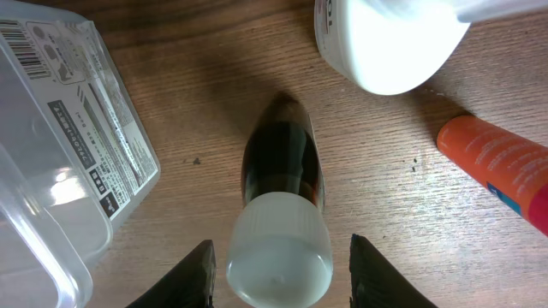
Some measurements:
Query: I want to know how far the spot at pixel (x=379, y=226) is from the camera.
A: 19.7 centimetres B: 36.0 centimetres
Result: A
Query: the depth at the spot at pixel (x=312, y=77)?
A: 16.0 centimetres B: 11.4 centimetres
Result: A
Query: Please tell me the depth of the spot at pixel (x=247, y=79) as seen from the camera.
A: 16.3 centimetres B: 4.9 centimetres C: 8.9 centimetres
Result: A
